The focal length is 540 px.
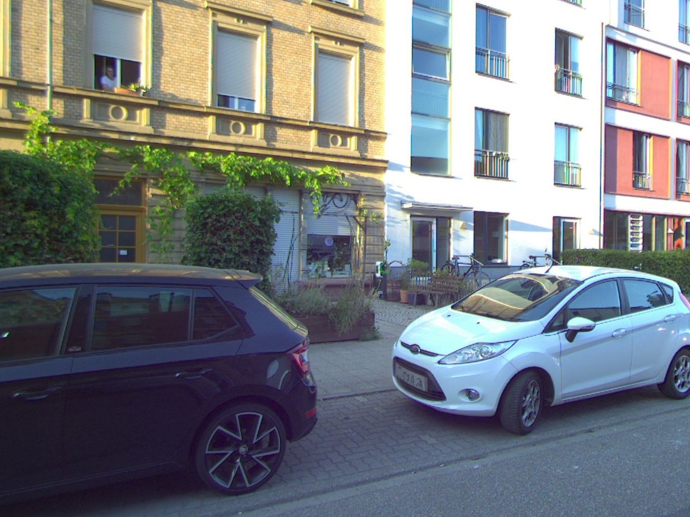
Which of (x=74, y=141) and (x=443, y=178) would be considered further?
(x=443, y=178)

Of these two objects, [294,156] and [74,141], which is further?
[294,156]

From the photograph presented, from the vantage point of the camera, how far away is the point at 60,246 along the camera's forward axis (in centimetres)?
734

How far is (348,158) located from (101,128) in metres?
6.52

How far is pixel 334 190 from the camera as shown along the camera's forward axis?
1674 centimetres

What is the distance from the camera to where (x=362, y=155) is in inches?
654

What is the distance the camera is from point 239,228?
8.33m

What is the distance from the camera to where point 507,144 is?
19.2 m

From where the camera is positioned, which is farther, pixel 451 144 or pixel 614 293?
pixel 451 144

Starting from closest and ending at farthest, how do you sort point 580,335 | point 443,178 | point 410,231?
point 580,335 < point 443,178 < point 410,231

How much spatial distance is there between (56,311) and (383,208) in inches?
552

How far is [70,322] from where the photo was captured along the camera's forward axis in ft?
10.9

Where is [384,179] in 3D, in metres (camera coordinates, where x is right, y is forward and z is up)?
(1.28, 17.09, 2.41)

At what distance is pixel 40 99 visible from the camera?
13458 mm

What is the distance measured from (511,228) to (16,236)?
15.9 metres

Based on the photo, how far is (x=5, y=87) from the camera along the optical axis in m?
13.1

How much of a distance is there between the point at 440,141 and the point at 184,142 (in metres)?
8.82

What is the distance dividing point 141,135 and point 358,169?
6.13 meters

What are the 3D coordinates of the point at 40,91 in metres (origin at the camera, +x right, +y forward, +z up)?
(-6.99, 13.44, 3.74)

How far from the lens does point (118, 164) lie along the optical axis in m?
14.1

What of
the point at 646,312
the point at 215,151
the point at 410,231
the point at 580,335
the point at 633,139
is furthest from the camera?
the point at 633,139

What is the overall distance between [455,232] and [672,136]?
13608 millimetres

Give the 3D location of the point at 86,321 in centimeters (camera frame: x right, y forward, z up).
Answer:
(-154, 348, -36)
